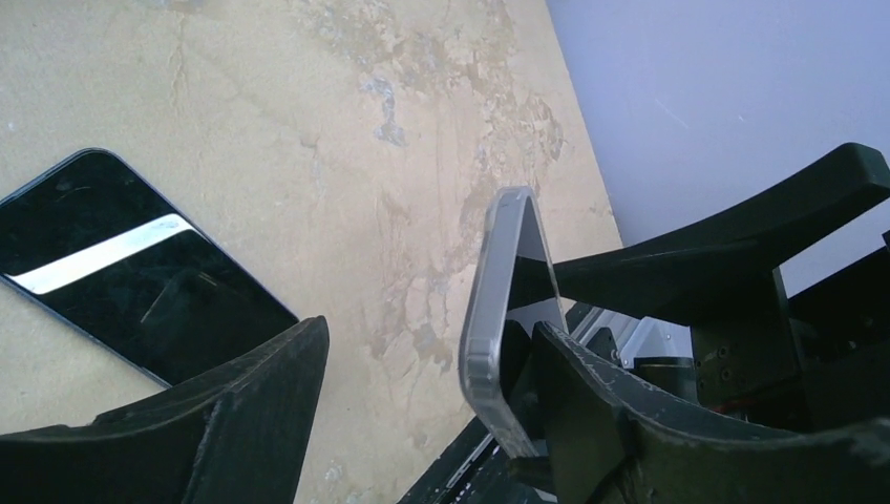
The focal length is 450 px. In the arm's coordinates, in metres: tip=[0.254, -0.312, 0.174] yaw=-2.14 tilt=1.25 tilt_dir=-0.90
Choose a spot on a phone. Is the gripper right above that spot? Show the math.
Phone: at (106, 256)
Spot straight below the gripper: (427, 329)
Error right in the image ≈ -0.072 m
Error up in the image ≈ 0.040 m
Image right, in the arm's axes = (cos(yaw), sin(yaw)) = (cos(-2.14), sin(-2.14)) = (-0.539, -0.842)
Image up, in the arm's axes = (-sin(yaw), cos(yaw)) = (0.842, -0.539)
Move = error right × image right + error up × image up = -0.072 × (-0.539, -0.842) + 0.040 × (0.842, -0.539) = (0.072, 0.039) m
Target = tip + move = (0.254, -0.312) + (0.072, 0.039) = (0.326, -0.273) m
Length of the move = √(0.072² + 0.039²) = 0.082 m
Lined up (within 0.02 m)? 0.082 ≥ 0.02, so no
